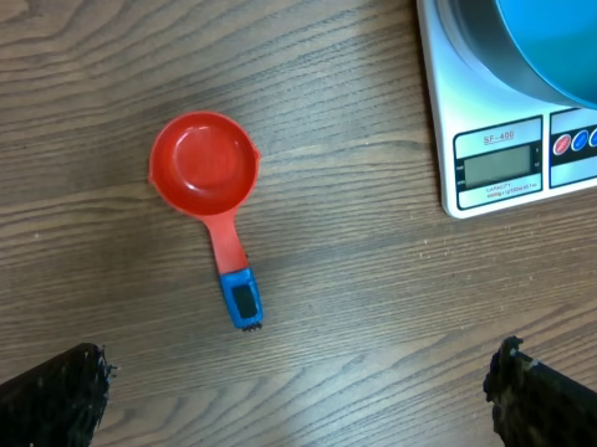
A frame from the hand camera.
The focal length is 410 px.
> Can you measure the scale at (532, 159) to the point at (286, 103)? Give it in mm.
about 180 millimeters
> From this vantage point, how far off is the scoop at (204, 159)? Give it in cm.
about 27 centimeters
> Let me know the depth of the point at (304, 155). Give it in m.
about 0.28 meters
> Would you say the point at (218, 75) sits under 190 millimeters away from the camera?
no
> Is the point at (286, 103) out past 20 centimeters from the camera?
yes
